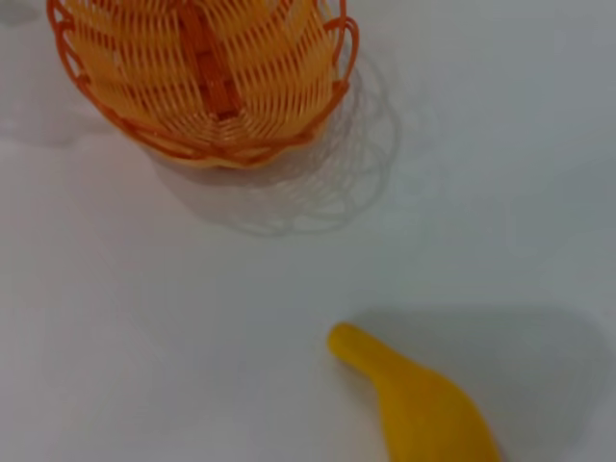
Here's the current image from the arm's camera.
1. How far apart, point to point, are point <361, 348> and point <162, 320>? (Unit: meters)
0.080
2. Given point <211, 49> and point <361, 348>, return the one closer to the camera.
point <361, 348>
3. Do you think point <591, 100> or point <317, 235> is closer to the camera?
point <317, 235>
